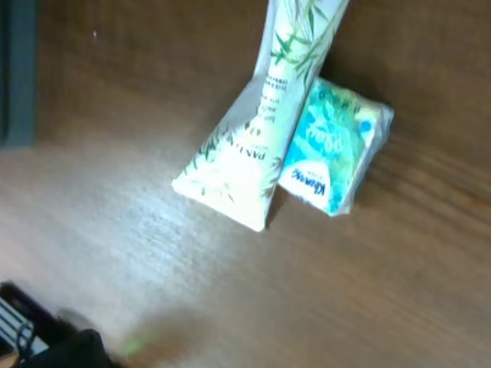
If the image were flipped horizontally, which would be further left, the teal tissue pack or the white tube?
the teal tissue pack
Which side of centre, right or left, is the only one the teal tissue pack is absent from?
left
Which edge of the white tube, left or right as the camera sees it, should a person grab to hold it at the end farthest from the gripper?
left
